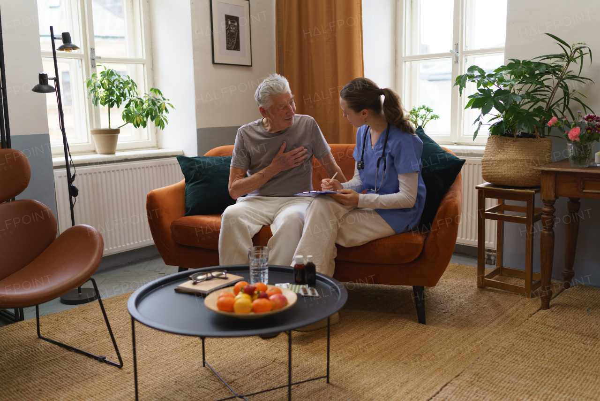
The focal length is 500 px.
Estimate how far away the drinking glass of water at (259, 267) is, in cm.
172.7
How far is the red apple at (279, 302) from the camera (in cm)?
143.0
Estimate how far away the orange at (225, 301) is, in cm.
141.3
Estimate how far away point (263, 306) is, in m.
1.397
